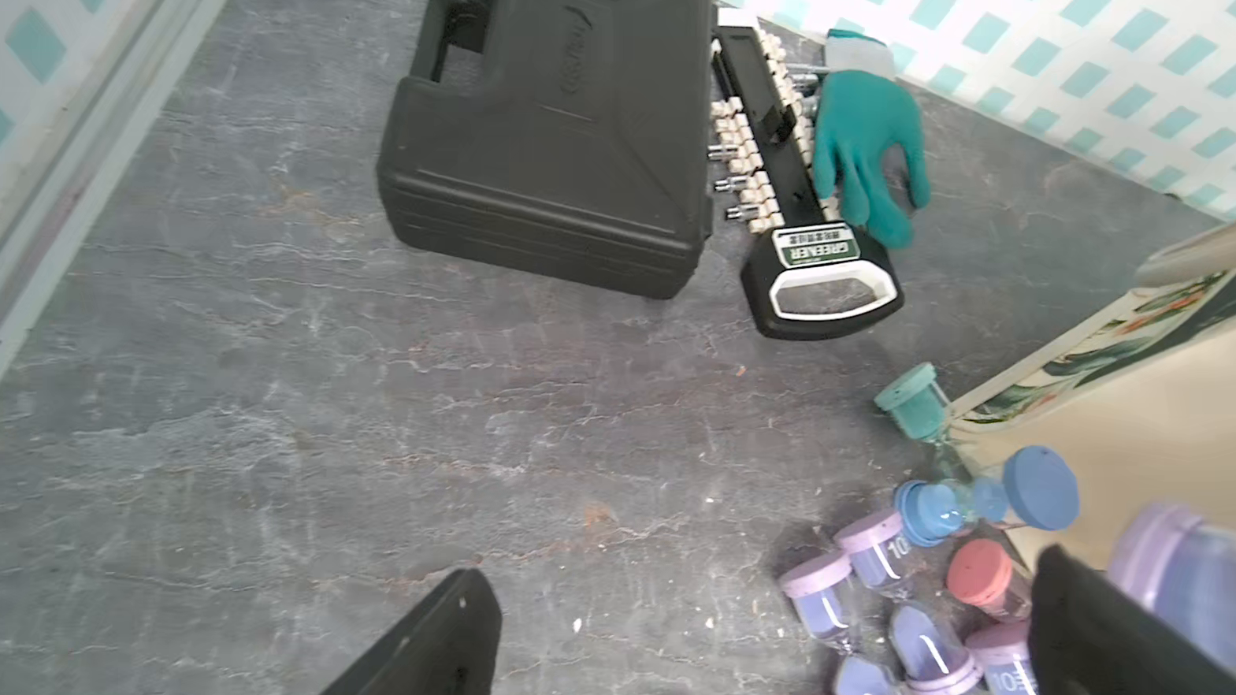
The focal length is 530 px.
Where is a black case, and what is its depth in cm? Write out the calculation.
Position in the image: (548, 169)
Opposite edges: (386, 126), (708, 130)
Apparent span = sqrt((708 - 386)^2 + (130 - 126)^2) = 322 px
Actual span: about 20.2 cm
Distance from the camera = focal length * actual span / apparent span = 530 * 20.2 / 322 = 33.2 cm
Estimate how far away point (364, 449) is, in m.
0.303
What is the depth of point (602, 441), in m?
0.360
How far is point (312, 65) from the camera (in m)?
0.394
